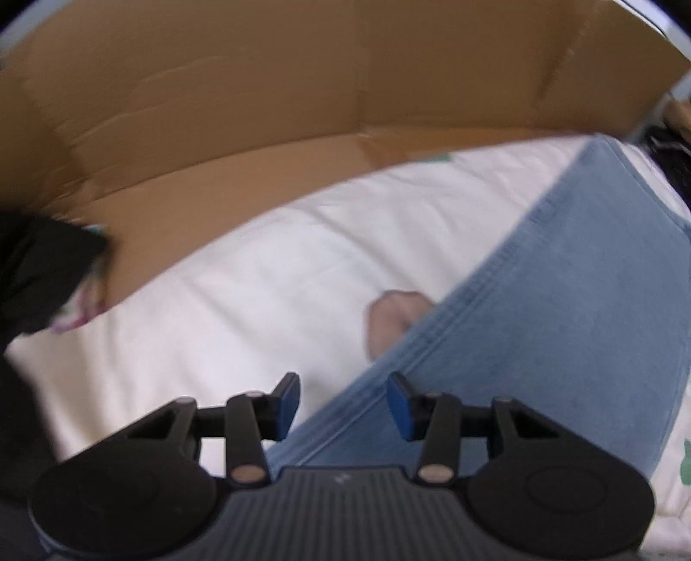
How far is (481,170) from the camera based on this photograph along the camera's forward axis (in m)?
0.243

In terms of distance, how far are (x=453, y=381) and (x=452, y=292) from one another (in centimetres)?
5.9

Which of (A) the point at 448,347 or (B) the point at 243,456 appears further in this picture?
(A) the point at 448,347

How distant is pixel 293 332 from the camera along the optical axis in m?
0.197

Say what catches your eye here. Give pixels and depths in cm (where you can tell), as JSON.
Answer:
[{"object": "white cloth", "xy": [259, 280], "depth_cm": 21.2}, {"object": "opened cardboard box", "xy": [302, 86]}]

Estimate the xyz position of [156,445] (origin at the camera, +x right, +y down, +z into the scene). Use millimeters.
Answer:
(-46, 37, 59)

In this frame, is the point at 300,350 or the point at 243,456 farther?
the point at 300,350

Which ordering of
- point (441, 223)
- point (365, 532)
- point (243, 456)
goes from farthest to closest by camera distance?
point (441, 223) > point (243, 456) > point (365, 532)

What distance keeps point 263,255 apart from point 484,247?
0.162 m

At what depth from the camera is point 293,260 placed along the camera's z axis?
21.7 cm

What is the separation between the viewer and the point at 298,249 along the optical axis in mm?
221

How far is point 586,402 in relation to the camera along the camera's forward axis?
158 mm

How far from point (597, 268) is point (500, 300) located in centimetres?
10.4

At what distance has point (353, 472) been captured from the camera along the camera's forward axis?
0.190 ft

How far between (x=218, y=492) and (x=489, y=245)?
0.225 m

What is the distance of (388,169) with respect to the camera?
246 millimetres

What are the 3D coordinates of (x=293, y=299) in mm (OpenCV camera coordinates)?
(-35, 5, 206)

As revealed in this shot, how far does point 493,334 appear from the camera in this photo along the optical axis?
18.4 centimetres
